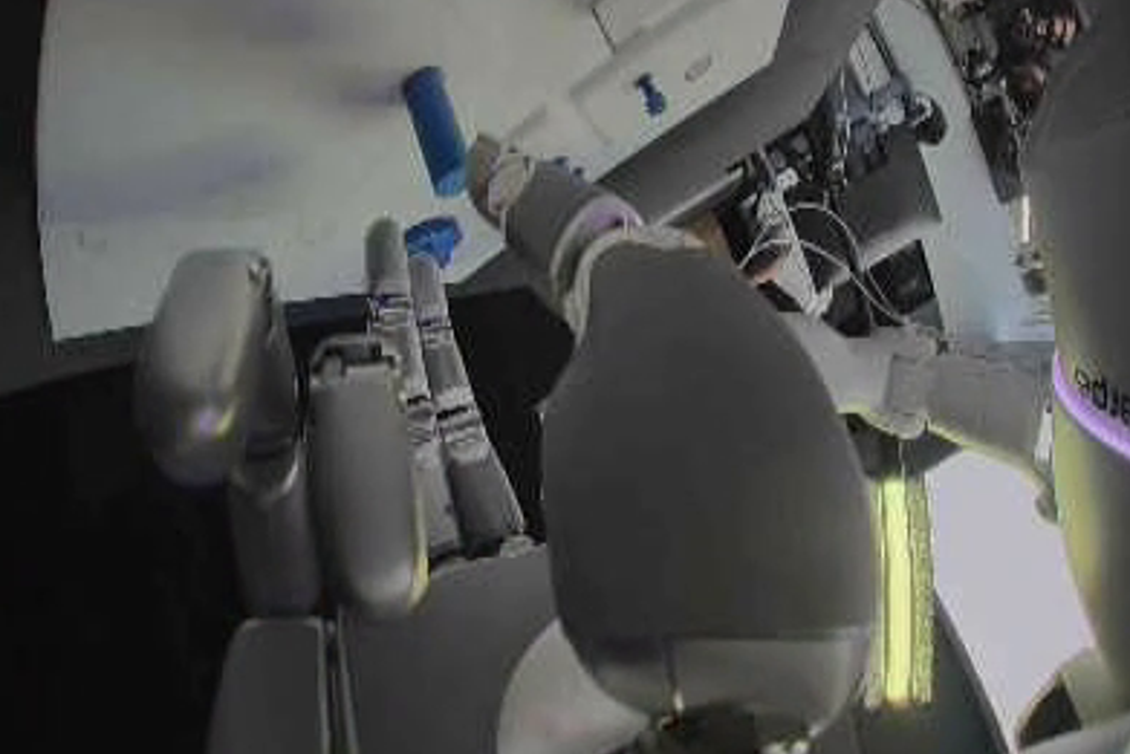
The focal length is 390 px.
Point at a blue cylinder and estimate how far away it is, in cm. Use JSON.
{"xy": [429, 102], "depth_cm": 13.1}
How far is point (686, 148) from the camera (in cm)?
42.7
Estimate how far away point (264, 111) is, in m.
0.114
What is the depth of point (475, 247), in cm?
38.4
